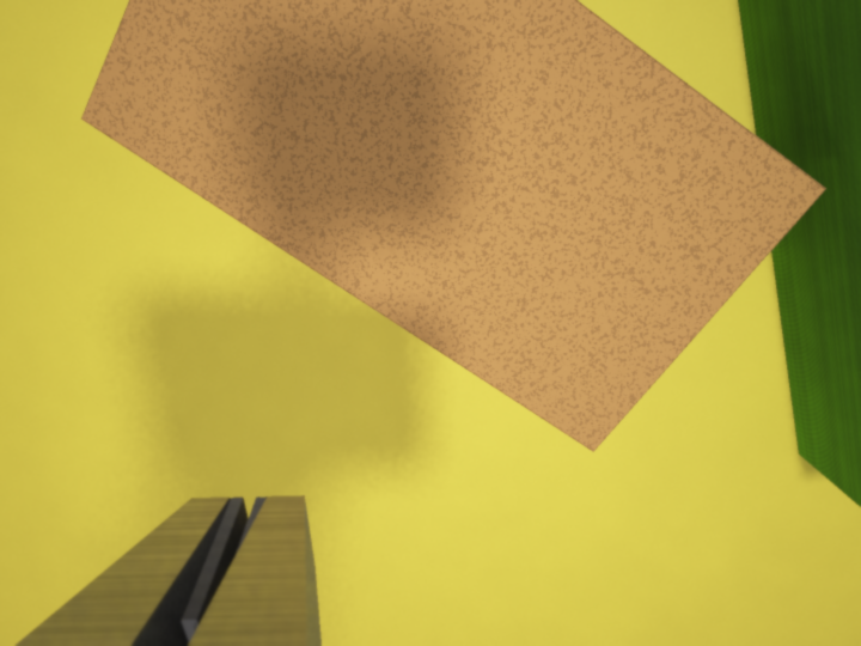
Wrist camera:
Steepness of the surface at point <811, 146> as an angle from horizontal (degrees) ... 90
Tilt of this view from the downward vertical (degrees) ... 17
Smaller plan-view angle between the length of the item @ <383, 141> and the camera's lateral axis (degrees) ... 33
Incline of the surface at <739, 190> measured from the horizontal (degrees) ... 0
